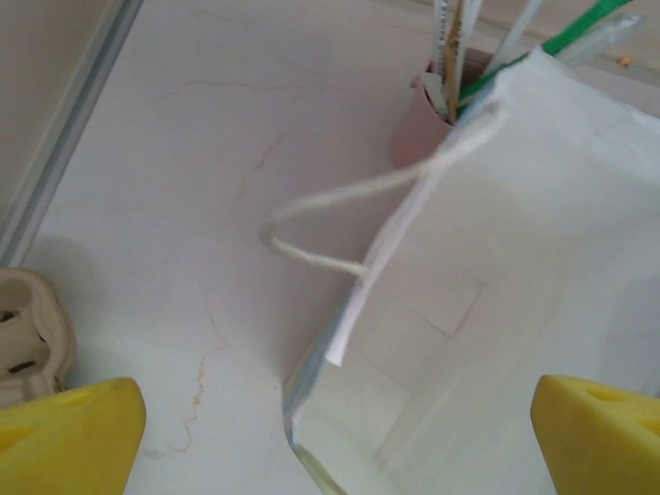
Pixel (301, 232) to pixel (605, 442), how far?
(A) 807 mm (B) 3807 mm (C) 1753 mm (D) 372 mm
D
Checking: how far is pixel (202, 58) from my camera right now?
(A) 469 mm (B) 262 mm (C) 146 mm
A
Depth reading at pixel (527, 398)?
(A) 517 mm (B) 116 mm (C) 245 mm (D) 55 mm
C
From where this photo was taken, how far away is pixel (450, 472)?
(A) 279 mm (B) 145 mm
A
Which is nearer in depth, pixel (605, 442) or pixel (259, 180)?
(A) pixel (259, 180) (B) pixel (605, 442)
B
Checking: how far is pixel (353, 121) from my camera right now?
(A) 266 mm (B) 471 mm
B
